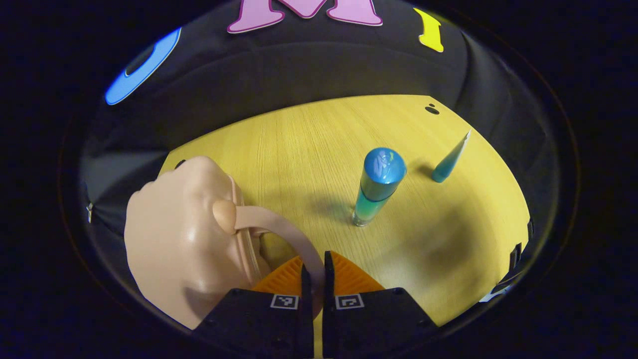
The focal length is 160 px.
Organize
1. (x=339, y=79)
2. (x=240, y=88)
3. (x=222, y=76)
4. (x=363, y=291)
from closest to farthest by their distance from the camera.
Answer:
(x=363, y=291) < (x=222, y=76) < (x=240, y=88) < (x=339, y=79)

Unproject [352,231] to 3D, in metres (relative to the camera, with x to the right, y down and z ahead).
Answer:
(0.051, 0.085, 0.231)

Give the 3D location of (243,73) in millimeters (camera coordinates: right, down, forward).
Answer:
(-181, -302, 267)

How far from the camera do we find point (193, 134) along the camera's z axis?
0.395 metres

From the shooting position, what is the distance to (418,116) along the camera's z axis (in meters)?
0.380

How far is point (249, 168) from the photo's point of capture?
327mm

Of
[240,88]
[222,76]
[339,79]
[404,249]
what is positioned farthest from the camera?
[339,79]

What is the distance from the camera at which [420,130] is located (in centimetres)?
34.5

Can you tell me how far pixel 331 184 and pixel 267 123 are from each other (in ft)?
0.944

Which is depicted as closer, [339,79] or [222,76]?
[222,76]

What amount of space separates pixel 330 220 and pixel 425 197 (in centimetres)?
18.1

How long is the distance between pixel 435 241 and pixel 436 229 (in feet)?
0.083

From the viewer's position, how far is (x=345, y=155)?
319mm

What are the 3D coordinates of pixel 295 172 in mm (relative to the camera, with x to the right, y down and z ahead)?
(-45, -22, 308)

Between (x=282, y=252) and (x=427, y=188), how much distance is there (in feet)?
0.939

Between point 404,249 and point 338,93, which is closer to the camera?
point 404,249

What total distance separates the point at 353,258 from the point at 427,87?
0.691m

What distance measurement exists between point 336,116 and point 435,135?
11.24 inches

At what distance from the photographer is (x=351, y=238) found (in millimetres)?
225

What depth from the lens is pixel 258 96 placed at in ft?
1.181

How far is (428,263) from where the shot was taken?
17.9 centimetres

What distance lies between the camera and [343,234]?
230 millimetres
